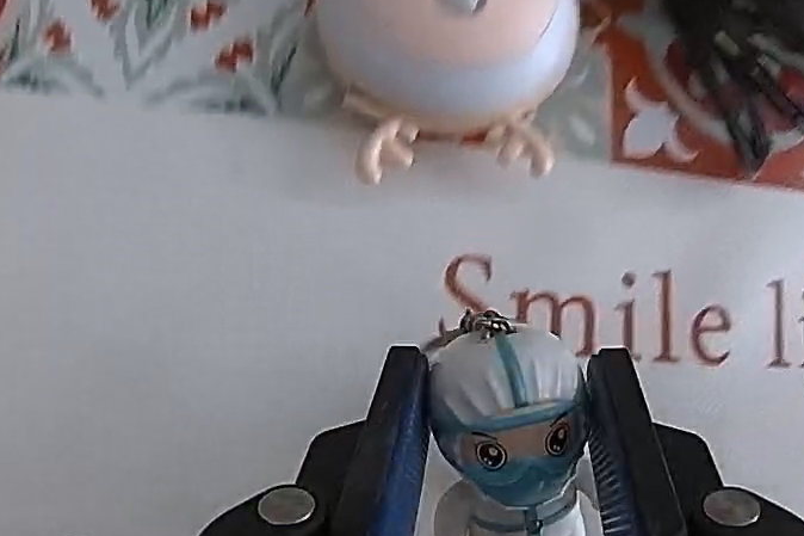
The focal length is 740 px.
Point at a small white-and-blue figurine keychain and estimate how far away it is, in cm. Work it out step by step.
Location: (505, 386)
Endpoints: (447, 460), (582, 455)
Apparent size = sqrt((582 - 447)^2 + (460 - 455)^2) = 135 px
Physical size: about 2.1 cm
Distance = focal length * physical size / apparent size = 740 * 2.1 / 135 = 11.5 cm
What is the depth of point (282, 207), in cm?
18.7
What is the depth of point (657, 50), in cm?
22.9
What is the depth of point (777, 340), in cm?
20.1
